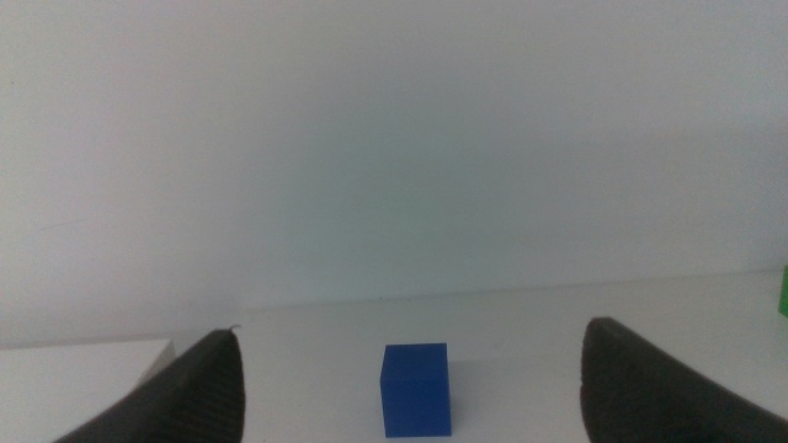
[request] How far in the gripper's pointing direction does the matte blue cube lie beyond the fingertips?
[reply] 24.1 centimeters
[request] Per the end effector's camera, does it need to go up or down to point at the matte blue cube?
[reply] down
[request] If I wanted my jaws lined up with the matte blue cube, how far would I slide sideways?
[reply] 1.3 centimeters to the right
